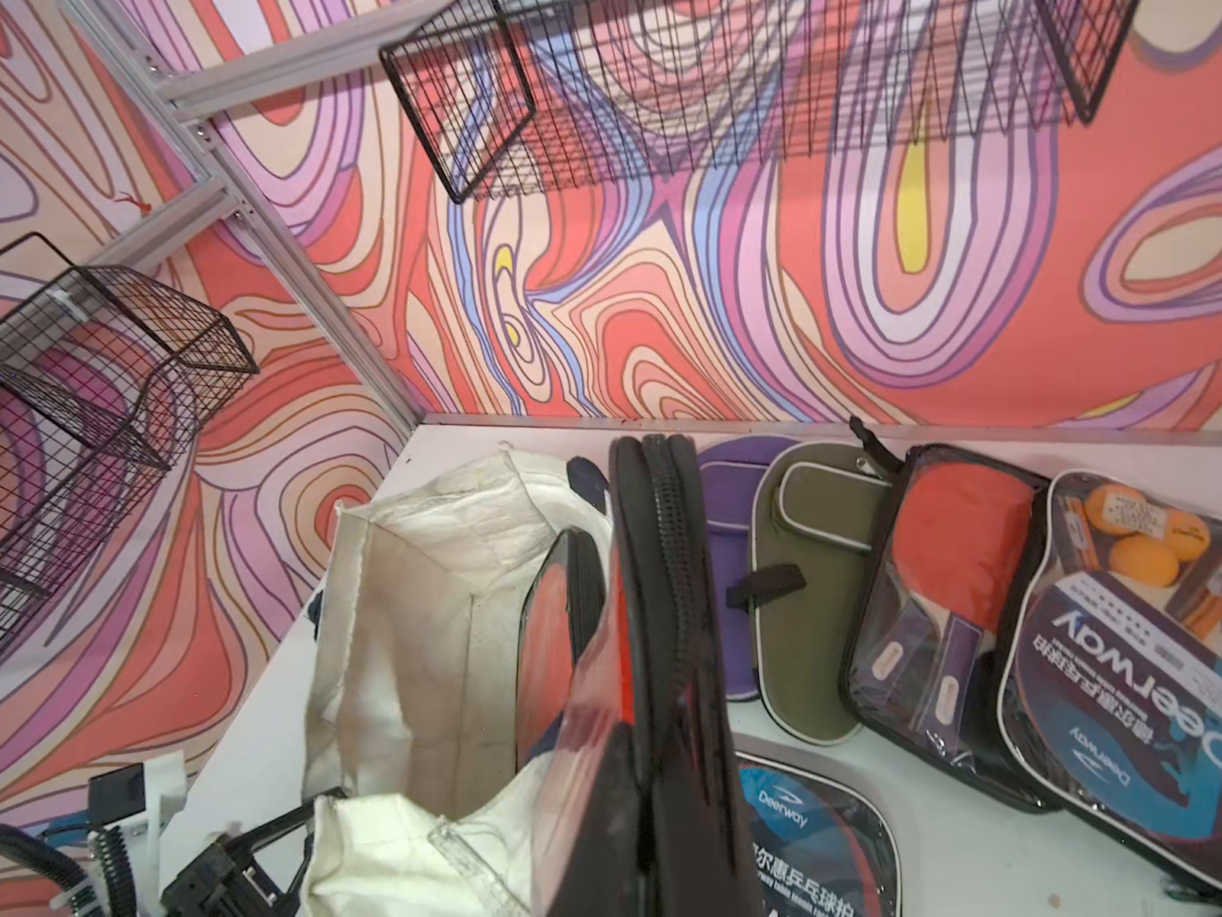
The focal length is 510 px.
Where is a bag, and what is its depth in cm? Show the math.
Location: (1146, 708)
Edges: (1132, 847), (1185, 511)
Span in the image = √((1185 - 1132)² + (847 - 511)²) = 340 px
Real span ≈ 24.8 cm
Distance = focal length · real span / span in the image = 510 · 24.8 / 340 = 37.2 cm
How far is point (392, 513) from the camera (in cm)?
41.4
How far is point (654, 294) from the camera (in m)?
0.598
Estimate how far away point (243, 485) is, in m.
0.660
